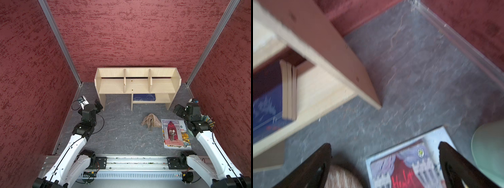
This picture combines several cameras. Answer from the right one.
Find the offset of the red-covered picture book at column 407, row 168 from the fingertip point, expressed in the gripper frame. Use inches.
1.9 inches right, 6.3 inches down and 3.0 inches forward to get there.
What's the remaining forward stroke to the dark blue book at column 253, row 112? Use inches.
The dark blue book at column 253, row 112 is 4.3 inches ahead.
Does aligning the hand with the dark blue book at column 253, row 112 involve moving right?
No
